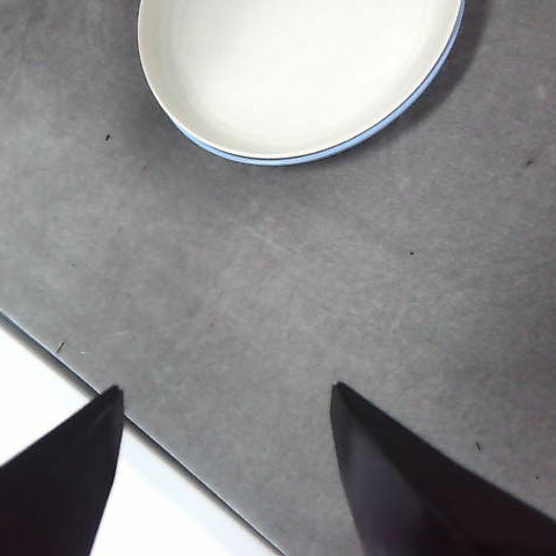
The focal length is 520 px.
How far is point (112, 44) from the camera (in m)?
0.408
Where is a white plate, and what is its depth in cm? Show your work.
Pixel: (268, 81)
Edges: (148, 82), (429, 82)
Apparent span = 429 - 148 = 281 px
Real span ~ 17.6 cm
Depth = focal length * real span / apparent span = 520 * 17.6 / 281 = 32.6 cm
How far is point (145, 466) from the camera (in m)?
0.327
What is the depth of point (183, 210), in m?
0.357
